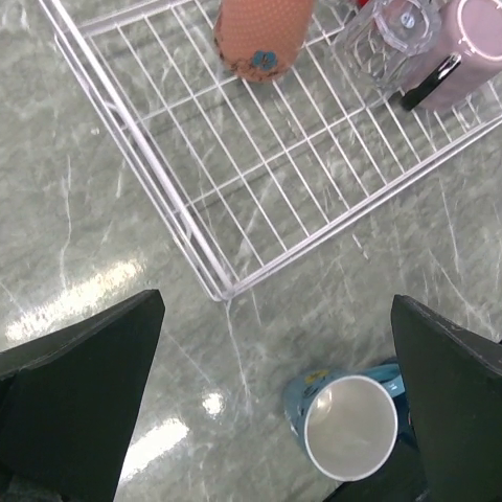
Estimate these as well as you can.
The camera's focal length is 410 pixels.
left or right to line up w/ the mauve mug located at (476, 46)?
right

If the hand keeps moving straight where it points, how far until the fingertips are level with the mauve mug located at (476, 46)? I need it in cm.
31 centimeters

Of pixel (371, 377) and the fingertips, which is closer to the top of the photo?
the fingertips

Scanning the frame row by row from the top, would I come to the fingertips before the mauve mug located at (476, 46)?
no

